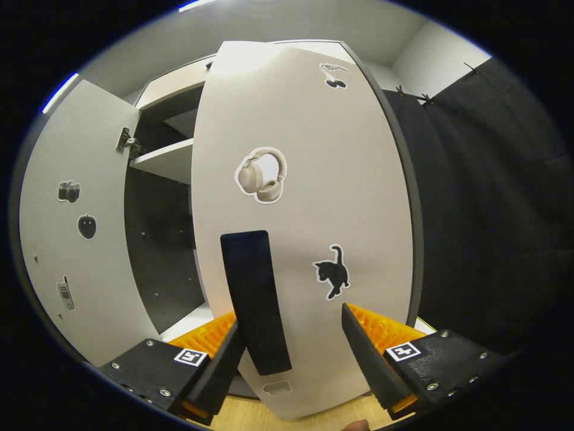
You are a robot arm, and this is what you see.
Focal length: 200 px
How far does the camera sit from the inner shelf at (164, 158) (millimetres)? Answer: 331 mm
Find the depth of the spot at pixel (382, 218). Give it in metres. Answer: 0.215 m
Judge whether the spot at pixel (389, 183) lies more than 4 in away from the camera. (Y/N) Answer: Y
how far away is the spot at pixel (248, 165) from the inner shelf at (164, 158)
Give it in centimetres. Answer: 26.3 cm
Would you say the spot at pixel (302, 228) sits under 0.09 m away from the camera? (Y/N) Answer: N
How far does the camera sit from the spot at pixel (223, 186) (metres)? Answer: 0.201 m
